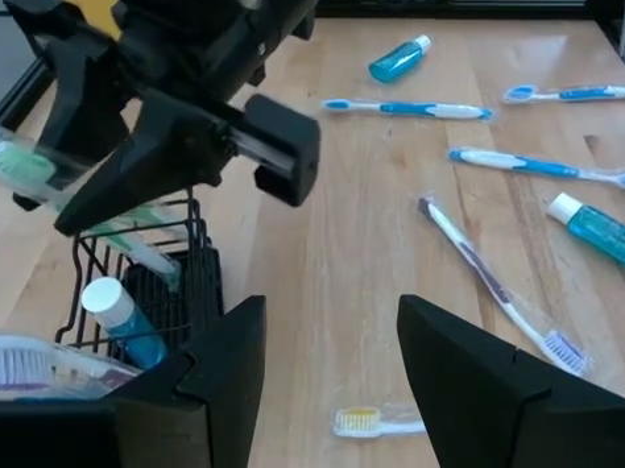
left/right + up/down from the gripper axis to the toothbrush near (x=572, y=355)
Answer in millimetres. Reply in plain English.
You'd move 183 mm to the right and 122 mm down.
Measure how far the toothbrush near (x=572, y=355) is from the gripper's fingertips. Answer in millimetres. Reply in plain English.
Around 265 mm to the toothbrush near (x=572, y=355).
